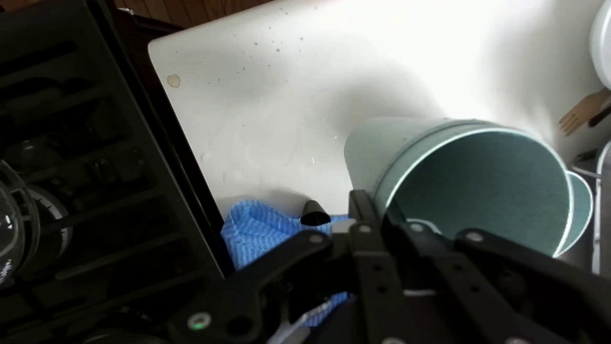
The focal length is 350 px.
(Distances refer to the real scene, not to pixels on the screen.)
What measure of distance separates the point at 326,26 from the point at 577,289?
309 mm

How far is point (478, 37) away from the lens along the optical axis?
0.37 m

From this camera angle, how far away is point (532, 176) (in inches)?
6.83

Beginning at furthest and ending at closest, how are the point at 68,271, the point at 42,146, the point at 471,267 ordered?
the point at 68,271 > the point at 42,146 > the point at 471,267

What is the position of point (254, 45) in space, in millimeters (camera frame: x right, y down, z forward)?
(-52, -125, 340)

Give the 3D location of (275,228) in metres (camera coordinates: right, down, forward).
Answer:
(-0.037, 0.061, 0.391)

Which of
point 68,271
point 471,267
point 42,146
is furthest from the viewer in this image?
point 68,271

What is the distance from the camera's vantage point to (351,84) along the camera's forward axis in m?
0.37

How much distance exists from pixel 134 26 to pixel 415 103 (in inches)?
12.42

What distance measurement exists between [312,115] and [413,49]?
0.12 meters

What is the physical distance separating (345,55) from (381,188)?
0.23 metres

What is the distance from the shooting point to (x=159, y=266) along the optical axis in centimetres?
38.5

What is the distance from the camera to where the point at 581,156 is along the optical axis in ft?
1.41

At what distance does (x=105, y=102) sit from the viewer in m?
0.32

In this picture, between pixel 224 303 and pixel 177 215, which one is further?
pixel 177 215

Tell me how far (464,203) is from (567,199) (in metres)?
0.07

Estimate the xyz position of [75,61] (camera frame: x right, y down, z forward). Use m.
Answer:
(-0.203, -0.098, 0.307)

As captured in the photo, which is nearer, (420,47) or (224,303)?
(224,303)

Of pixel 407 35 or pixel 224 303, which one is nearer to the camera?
pixel 224 303

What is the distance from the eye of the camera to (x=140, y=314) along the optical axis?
403 mm

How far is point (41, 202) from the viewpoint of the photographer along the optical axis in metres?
0.37

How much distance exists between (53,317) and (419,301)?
462mm

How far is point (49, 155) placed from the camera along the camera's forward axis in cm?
34.3
